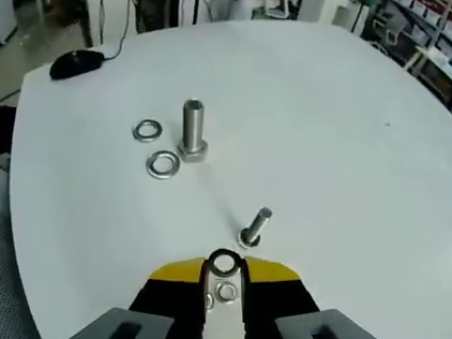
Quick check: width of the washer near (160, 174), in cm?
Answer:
3.6 cm.
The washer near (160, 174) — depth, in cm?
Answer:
22.7 cm.
